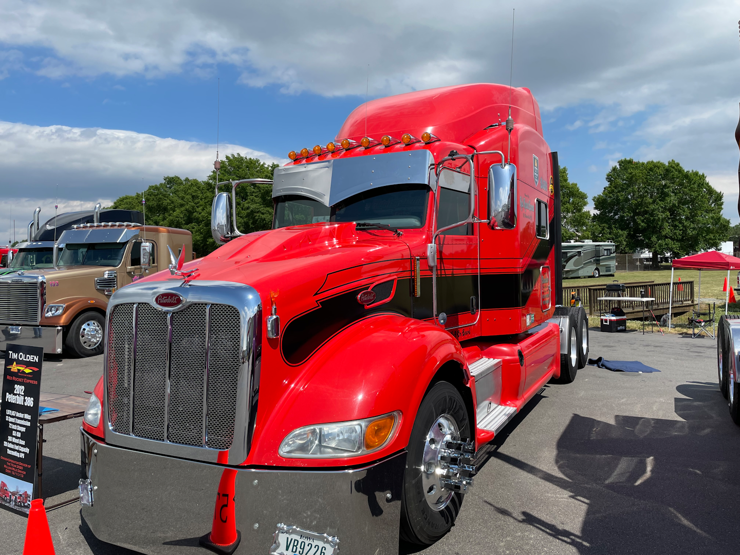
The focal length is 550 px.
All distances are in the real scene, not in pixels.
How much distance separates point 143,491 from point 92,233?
36.5 ft

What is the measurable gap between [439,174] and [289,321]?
215 centimetres

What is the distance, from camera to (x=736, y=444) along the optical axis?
5.48 metres

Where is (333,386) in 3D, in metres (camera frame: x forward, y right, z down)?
(2.92, -0.20, 0.58)

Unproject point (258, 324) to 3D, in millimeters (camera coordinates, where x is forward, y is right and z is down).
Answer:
(2816, -573, 241)

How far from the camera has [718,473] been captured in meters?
4.70

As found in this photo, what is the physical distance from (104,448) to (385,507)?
63.2 inches

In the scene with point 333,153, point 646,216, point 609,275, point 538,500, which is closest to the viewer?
point 538,500

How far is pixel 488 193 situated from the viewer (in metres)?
4.14

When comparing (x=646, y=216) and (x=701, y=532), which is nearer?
(x=701, y=532)

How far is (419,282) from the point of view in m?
4.18

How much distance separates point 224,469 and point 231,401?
13.1 inches

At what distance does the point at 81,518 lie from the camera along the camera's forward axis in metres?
3.87

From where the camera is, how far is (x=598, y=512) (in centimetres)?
396

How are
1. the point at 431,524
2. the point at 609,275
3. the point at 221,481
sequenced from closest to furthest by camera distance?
the point at 221,481
the point at 431,524
the point at 609,275

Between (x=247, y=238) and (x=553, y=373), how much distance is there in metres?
5.12

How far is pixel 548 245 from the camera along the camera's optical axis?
720 cm

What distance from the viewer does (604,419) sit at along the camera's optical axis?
6387 millimetres

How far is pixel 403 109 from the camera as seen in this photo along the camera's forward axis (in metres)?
5.73

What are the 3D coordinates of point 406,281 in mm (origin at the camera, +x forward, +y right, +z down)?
(4043, 266, 32)

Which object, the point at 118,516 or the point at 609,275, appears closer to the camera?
the point at 118,516

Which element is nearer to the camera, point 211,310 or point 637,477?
point 211,310

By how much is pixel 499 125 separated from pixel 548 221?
67.8 inches
